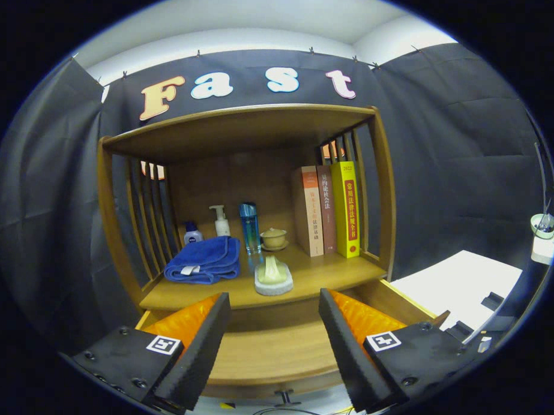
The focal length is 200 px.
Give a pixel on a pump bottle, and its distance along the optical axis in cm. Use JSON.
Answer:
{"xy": [221, 220], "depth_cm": 62.2}

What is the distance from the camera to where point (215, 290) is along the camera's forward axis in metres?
0.371

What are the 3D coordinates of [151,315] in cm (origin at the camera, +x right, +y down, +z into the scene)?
(-26.2, 25.4, 28.7)

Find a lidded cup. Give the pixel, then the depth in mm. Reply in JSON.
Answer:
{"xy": [273, 238], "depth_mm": 601}

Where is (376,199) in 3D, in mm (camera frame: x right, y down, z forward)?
(469, -49, 849)

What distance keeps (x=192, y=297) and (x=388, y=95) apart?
1.505 meters

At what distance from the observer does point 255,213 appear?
0.624 metres

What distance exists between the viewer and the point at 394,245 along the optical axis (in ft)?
1.095

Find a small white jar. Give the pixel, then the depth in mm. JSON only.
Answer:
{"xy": [192, 232], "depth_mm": 599}

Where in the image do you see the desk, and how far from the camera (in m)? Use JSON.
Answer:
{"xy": [326, 273], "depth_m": 0.411}

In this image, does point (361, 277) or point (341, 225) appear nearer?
point (361, 277)

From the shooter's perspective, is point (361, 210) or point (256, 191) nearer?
point (361, 210)

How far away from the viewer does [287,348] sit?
0.292m

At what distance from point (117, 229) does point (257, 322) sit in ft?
1.270

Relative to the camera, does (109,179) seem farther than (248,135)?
No

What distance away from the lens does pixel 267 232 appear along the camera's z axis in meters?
0.620

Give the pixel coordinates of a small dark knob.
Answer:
(285, 394)

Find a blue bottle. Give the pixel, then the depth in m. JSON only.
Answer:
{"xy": [249, 226], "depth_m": 0.616}

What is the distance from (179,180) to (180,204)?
9.7 centimetres

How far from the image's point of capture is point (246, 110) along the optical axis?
0.314m

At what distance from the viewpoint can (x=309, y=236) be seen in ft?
1.718

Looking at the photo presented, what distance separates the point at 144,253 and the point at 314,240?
0.442 metres

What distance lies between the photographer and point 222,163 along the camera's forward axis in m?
0.642
